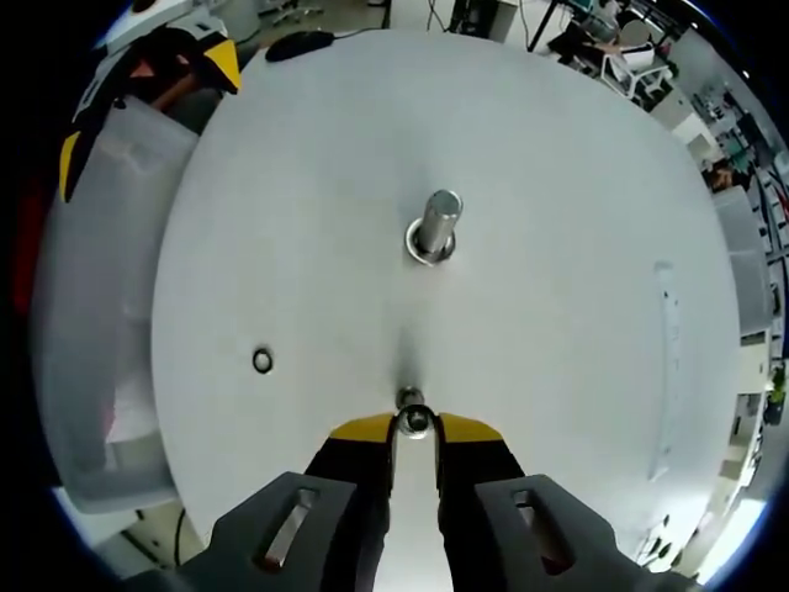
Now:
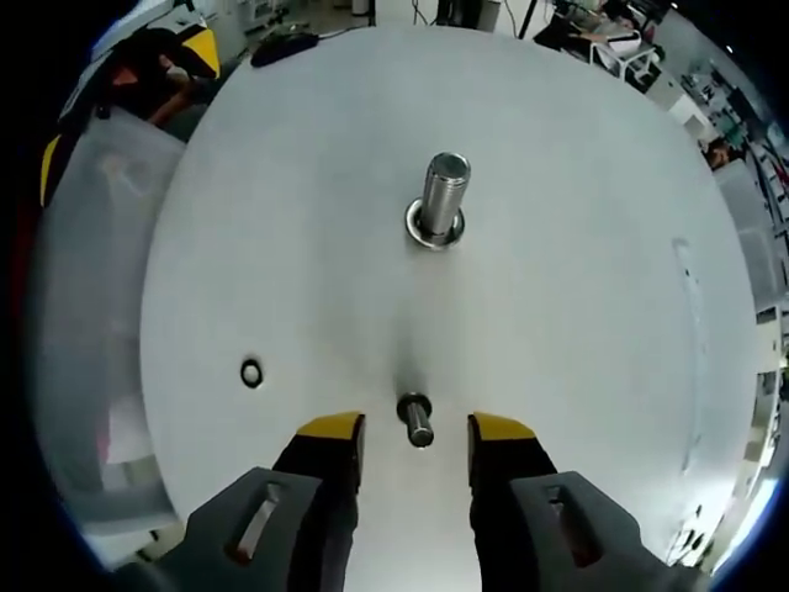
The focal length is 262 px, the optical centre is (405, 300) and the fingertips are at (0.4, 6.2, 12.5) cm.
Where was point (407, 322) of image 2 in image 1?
[403, 326]
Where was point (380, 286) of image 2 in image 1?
[381, 293]
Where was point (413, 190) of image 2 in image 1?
[412, 206]
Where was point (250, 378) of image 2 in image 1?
[261, 365]
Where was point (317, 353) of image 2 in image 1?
[323, 348]
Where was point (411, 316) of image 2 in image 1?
[406, 321]
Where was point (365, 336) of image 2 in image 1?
[368, 336]
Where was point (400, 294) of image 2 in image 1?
[397, 301]
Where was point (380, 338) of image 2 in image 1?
[381, 339]
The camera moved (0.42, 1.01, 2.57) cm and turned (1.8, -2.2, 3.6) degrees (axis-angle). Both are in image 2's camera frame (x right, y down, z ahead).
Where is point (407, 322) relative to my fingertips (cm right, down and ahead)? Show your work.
In image 1: (403, 326)
Lens distortion: too large to triangulate
Depth ~ 15.1 cm
Right of the camera = (x - centre x) * depth / focal length = (407 - 405) * 15.1 / 262 = 0.1 cm
Down from the camera = (y - centre y) * depth / focal length = (322 - 300) * 15.1 / 262 = 1.3 cm
Offset = (right, down, depth) - fingertips = (0.1, 1.3, 15.1) - (0.4, 6.2, 12.5) = (-0.3, -4.9, 2.6) cm
If I closed now, would that point be between the fingertips? no
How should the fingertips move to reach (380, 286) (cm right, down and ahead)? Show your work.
In image 1: (381, 293)
Lens distortion: small
Corrected for the turn = (381, 293) rotated by (-1.8, 2.2, -3.6) degrees = (391, 302)
Parallax in y = 302 - 286 = 16 px
Pixels from centre = 302 - 300 = 2 px
Depth = (focal length * move down - pixels from centre * move ahead) / parallax = (262 * 1.01 - 2 * 2.57) / 16 = (264.62 - 5.14) / 16 = 259.48 / 16 = 16.2 cm
Right of the camera = (x - centre x) * depth / focal length = (380 - 405) * 16.2 / 262 = -1.5 cm
Down from the camera = (y - centre y) * depth / focal length = (286 - 300) * 16.2 / 262 = -0.9 cm
Offset = (right, down, depth) - fingertips = (-1.5, -0.9, 16.2) - (0.4, 6.2, 12.5) = (-1.9, -7.1, 3.7) cm
If I closed now, would that point be between the fingertips? no
